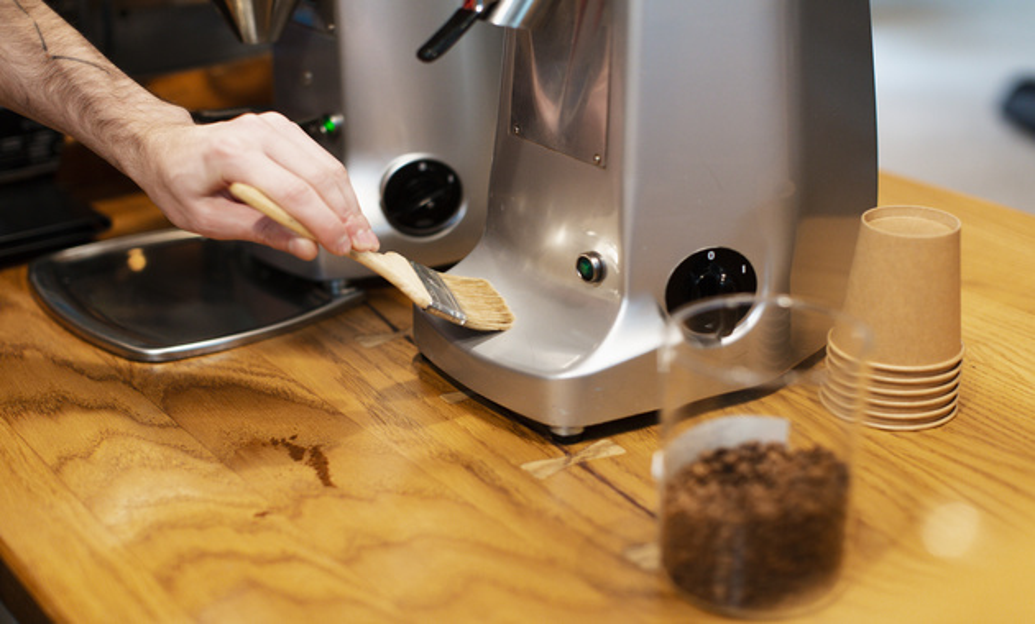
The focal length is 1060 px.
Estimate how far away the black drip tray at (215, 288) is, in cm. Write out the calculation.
Opposite edges: (87, 339), (362, 290)
True size ≈ 22.8 cm
Apparent size = √((362 - 87)² + (339 - 290)²) = 279 px
Distance from the camera = focal length · true size / apparent size = 1060 · 22.8 / 279 = 86.6 cm
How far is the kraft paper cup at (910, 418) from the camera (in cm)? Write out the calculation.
Opposite edges: (863, 422), (954, 417)
True size ≈ 5.7 cm
Apparent size = √((954 - 863)² + (422 - 417)²) = 91 px
Distance from the camera = focal length · true size / apparent size = 1060 · 5.7 / 91 = 66.4 cm
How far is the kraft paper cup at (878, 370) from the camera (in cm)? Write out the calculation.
Opposite edges: (825, 356), (960, 371)
True size ≈ 8.3 cm
Apparent size = √((960 - 825)² + (371 - 356)²) = 136 px
Distance from the camera = focal length · true size / apparent size = 1060 · 8.3 / 136 = 64.7 cm
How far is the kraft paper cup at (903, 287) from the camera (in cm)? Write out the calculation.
Opposite edges: (903, 206), (903, 366)
True size ≈ 9.6 cm
Apparent size = 366 - 206 = 160 px
Distance from the camera = focal length · true size / apparent size = 1060 · 9.6 / 160 = 63.6 cm
